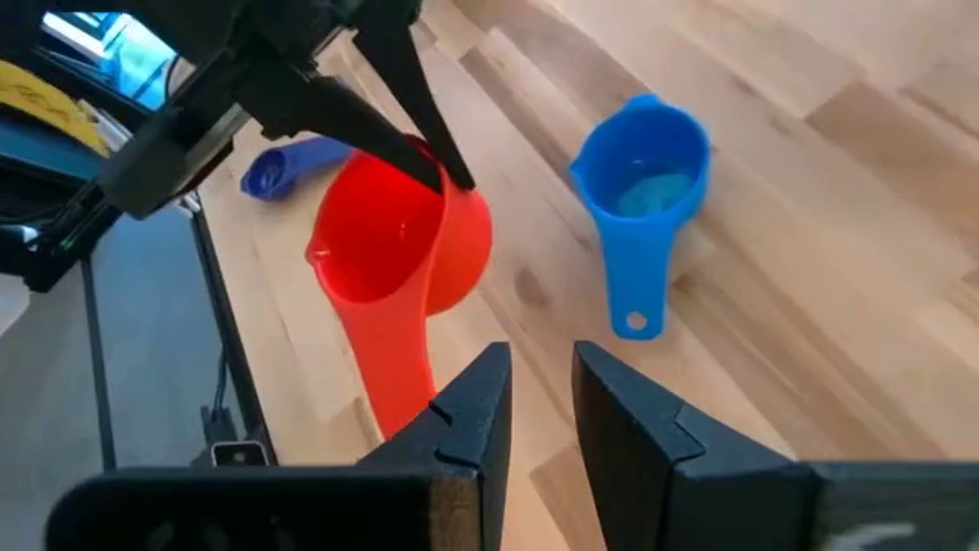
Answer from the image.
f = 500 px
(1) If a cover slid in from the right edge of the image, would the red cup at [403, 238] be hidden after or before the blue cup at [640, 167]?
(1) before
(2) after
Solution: (2)
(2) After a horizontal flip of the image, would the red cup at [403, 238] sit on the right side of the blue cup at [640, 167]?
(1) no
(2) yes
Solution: (2)
